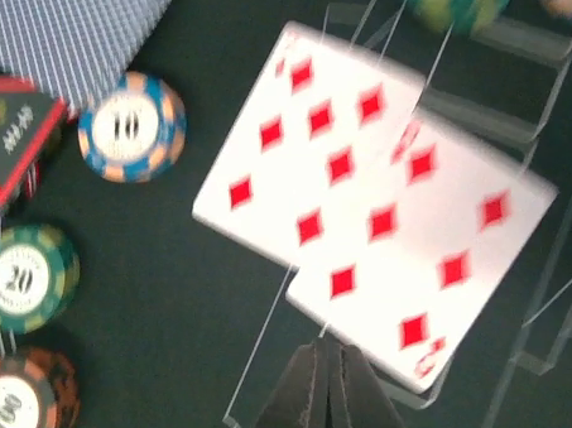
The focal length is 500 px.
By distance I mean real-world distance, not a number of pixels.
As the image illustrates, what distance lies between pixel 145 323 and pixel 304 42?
0.129 m

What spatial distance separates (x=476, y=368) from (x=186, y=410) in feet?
0.356

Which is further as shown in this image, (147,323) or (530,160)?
(147,323)

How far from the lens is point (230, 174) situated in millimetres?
197

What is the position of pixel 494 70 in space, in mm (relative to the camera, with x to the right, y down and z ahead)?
(80, -55, 182)

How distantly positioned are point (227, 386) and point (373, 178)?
0.314ft

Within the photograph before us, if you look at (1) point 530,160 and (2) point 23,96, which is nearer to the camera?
(1) point 530,160

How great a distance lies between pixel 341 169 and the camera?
18.8 cm

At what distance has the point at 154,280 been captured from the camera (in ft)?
0.655

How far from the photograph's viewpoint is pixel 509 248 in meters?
0.173

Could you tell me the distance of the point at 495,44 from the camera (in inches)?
7.21

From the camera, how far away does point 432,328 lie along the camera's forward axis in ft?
0.574

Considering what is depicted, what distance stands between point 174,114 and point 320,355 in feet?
0.446

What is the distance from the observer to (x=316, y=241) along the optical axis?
18.7 centimetres

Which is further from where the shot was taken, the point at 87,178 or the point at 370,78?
the point at 87,178

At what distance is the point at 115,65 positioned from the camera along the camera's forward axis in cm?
20.0

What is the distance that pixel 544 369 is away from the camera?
0.167 meters

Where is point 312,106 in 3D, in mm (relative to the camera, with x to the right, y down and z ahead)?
(11, -42, 194)

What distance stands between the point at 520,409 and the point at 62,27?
234mm

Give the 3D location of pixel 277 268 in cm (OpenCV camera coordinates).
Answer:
(-0.3, 2.1, 19.0)

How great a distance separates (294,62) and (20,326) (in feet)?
0.490
